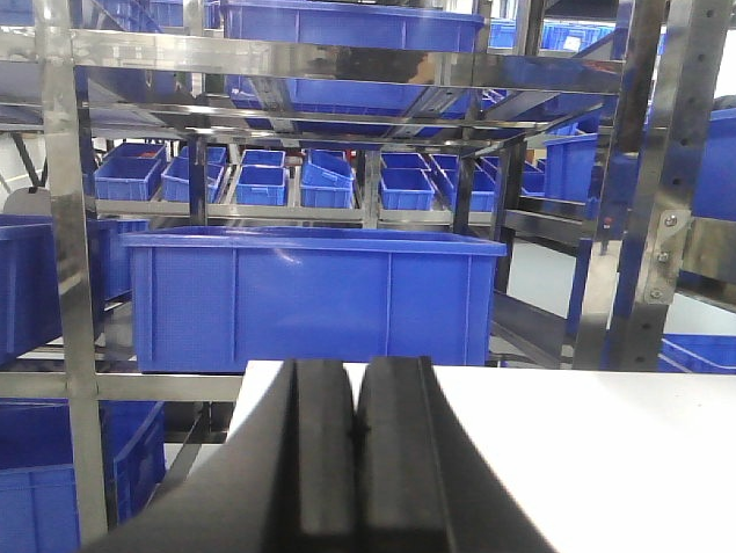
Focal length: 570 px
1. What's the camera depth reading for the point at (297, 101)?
It's roughly 102 cm from the lens.
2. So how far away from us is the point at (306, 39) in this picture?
Looks like 98 cm.
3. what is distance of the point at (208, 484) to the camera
Close to 8 cm.
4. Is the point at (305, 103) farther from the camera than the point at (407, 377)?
yes
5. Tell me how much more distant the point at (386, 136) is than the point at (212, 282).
The point at (386, 136) is farther by 48 cm.
